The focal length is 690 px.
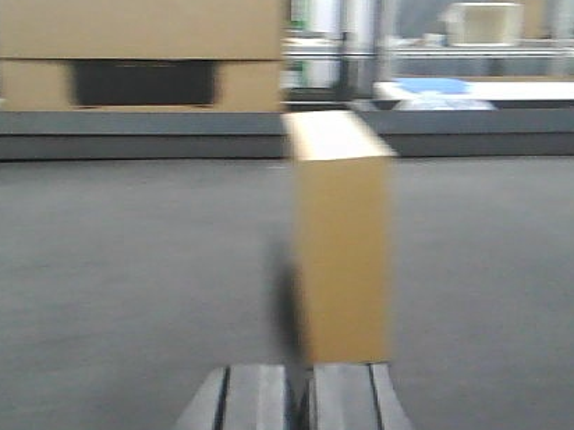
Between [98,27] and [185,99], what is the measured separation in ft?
0.55

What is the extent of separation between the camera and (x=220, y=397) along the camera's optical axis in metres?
0.10

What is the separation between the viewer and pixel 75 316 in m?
0.56

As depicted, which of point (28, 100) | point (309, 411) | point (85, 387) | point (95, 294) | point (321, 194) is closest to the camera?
point (309, 411)

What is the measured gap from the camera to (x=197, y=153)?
109.7 centimetres

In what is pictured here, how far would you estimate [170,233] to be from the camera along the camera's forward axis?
2.483ft

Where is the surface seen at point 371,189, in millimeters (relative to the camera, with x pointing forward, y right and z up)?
(387, 48, 14)

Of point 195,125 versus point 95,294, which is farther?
point 195,125

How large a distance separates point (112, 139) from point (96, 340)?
0.62 m

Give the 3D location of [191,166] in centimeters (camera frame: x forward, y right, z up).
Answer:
(107.5, -14.8, 7.6)

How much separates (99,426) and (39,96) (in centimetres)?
78.1

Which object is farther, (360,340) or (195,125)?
(195,125)

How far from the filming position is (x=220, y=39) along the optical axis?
1.07 metres

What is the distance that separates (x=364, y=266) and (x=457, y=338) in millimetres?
156

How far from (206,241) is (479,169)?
1.666 feet

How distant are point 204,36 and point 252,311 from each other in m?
0.62

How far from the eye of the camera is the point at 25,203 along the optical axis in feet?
2.87

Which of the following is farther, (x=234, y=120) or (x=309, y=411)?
(x=234, y=120)

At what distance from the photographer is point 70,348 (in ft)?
1.66

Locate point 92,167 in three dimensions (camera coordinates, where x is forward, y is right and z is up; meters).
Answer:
(1.068, -0.299, 0.073)

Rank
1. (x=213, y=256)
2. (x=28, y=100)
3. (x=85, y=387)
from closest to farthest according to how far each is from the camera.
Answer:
(x=85, y=387) → (x=213, y=256) → (x=28, y=100)

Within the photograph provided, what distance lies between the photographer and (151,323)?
0.54 metres

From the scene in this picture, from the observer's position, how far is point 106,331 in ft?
1.74
